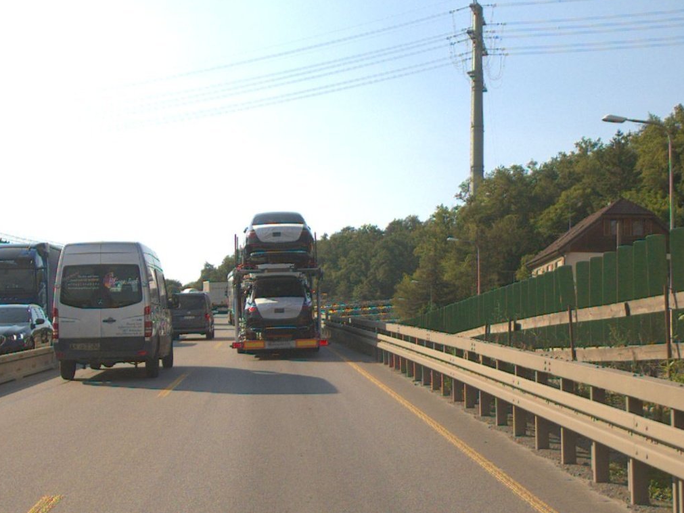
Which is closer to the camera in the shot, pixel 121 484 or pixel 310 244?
pixel 121 484

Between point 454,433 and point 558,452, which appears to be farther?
point 454,433

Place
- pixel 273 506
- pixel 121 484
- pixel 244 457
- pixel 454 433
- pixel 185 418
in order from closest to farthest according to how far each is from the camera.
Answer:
pixel 273 506
pixel 121 484
pixel 244 457
pixel 454 433
pixel 185 418

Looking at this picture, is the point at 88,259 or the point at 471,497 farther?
the point at 88,259

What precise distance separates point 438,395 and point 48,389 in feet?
23.5

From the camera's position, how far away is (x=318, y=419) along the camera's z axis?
45.6ft

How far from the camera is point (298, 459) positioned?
1027 centimetres

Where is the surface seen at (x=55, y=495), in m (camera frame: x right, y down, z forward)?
(-2.24, 1.79, 8.42)

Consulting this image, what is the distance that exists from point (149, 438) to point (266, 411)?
3.11 meters

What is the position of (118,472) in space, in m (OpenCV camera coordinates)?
(-2.00, 1.83, 9.62)

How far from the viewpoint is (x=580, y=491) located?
29.0ft

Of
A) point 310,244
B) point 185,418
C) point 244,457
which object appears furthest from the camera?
point 310,244

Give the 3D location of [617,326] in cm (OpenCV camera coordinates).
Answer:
(364, 89, 1460)

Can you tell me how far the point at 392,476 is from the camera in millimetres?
9455

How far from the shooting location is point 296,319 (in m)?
27.9

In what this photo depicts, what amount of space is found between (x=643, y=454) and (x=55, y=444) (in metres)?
6.32

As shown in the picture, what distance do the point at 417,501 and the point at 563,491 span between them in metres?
1.34

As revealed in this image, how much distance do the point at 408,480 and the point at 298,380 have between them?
11.1m

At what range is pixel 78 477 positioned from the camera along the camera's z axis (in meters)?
9.29

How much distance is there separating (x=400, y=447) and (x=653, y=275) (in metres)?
3.67

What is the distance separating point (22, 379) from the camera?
21.7 meters

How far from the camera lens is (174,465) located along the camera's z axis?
10.0 metres

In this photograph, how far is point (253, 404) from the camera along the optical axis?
52.3ft
